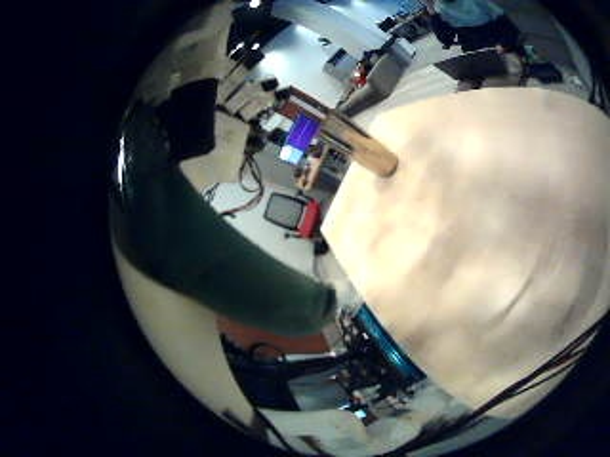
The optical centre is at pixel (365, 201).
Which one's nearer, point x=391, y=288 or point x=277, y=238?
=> point x=391, y=288
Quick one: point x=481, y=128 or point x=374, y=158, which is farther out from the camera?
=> point x=374, y=158
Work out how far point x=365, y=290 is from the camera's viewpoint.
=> 39.7 cm
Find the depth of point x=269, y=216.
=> 168.0 cm
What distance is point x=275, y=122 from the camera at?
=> 285.6 cm
